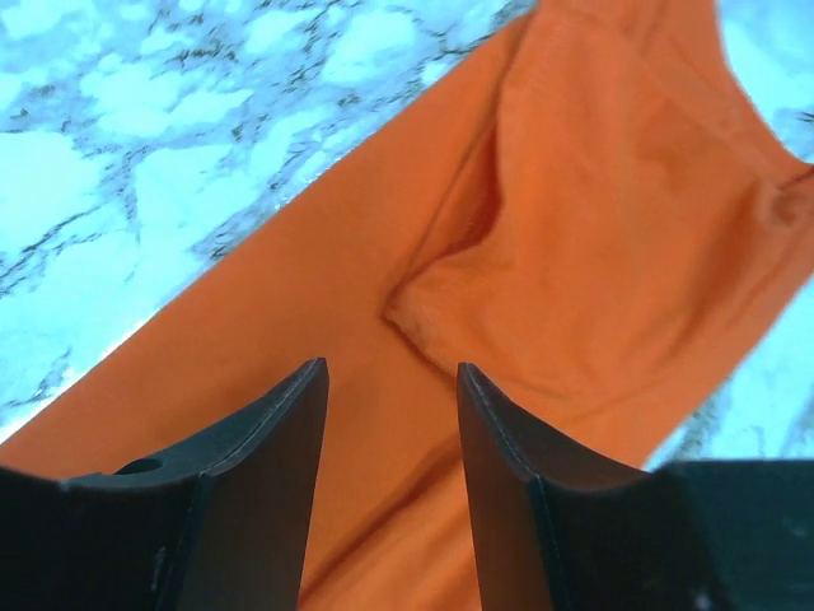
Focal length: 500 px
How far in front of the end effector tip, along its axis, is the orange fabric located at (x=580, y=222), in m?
0.096m
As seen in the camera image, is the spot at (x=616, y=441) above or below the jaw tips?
below
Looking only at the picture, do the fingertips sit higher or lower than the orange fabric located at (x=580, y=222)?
lower
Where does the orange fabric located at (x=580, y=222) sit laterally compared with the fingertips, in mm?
right: 84mm
